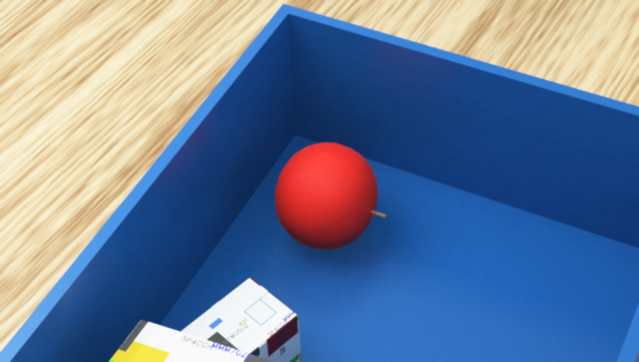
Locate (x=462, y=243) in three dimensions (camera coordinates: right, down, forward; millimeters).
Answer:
(99, 44, 797)

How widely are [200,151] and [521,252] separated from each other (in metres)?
0.233

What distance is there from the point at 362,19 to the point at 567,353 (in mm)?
365

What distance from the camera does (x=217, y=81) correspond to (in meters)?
0.925

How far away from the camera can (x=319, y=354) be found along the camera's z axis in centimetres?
73.7

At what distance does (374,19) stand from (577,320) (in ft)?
1.119

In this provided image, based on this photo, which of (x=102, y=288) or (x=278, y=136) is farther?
(x=278, y=136)

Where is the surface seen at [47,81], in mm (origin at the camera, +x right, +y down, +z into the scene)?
(-221, -81, 930)

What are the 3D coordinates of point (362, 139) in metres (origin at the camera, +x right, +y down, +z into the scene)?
(0.032, -0.030, 0.844)

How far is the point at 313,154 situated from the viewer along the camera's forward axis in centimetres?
76.1

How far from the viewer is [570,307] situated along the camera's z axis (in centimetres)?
75.8

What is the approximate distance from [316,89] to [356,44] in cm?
6.1

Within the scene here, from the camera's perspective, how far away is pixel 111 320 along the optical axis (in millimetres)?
689

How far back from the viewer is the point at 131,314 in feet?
2.337

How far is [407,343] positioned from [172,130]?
26.6 cm

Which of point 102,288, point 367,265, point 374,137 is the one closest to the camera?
point 102,288

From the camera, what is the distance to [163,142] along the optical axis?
0.879 metres

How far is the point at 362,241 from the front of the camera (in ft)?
2.627

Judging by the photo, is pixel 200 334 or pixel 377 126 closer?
pixel 200 334

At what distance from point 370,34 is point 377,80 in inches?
1.46

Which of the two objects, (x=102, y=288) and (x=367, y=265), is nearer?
(x=102, y=288)

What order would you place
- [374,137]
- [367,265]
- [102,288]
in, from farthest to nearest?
[374,137], [367,265], [102,288]

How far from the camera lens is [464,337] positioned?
0.743m
